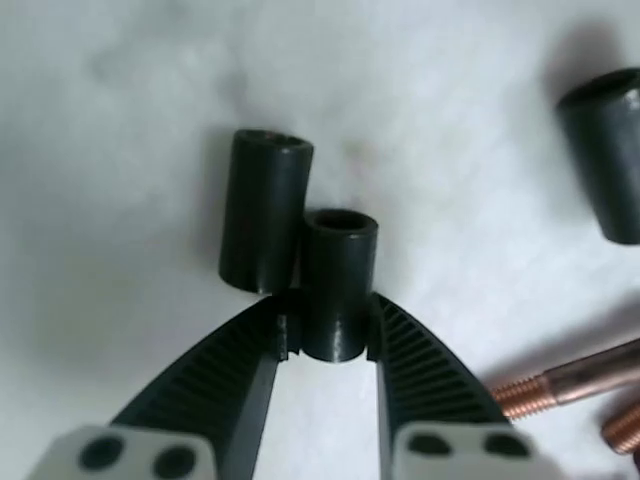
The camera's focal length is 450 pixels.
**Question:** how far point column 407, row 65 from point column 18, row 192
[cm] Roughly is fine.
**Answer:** Roughly 10 cm in a straight line.

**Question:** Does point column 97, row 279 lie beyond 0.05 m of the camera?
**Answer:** Yes

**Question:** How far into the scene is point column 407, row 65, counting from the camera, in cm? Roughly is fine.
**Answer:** 10 cm.

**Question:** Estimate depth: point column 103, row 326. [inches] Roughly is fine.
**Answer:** I'd say 5 in.

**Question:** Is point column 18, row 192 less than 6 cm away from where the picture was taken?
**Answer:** No

